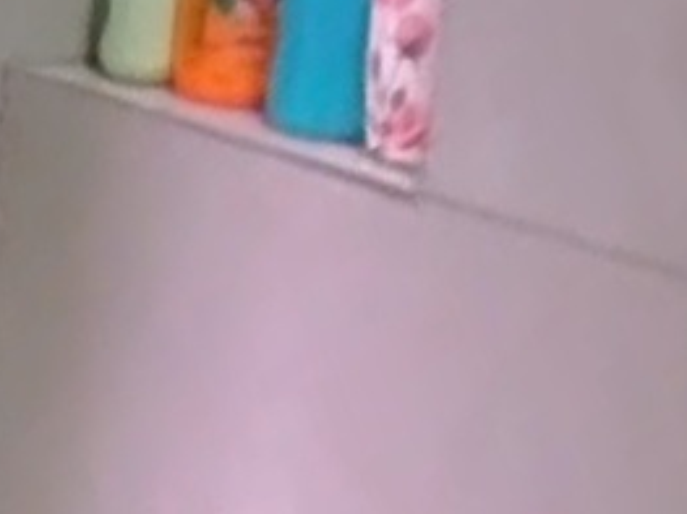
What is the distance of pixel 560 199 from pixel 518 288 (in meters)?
0.052

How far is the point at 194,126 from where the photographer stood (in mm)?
1189

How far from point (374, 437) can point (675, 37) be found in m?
0.287

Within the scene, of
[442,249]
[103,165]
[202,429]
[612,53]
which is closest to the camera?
[612,53]

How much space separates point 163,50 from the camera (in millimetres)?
1212

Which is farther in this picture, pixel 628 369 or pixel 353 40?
pixel 353 40

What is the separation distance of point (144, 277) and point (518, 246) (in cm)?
31.9

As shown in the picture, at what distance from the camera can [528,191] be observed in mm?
953

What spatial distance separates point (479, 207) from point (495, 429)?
0.374 feet

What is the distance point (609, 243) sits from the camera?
3.010ft

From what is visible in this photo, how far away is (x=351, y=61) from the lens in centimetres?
108.0

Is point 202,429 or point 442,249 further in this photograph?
point 202,429

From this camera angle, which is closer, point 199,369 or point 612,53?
point 612,53

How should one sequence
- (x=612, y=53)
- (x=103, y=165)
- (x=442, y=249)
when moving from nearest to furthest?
(x=612, y=53), (x=442, y=249), (x=103, y=165)

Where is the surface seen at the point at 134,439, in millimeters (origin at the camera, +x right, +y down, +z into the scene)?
(-132, 116, 1186)

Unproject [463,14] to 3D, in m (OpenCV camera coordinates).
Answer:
(0.062, -0.126, 0.975)

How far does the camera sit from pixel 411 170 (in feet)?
3.369

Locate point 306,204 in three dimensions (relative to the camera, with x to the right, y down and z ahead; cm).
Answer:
(-2.1, -3.0, 108.2)

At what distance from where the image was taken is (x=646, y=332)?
2.962 feet

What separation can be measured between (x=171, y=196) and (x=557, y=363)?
0.336 meters

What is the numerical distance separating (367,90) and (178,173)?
0.167m

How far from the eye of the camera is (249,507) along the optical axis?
3.570 feet

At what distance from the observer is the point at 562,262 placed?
3.093 feet
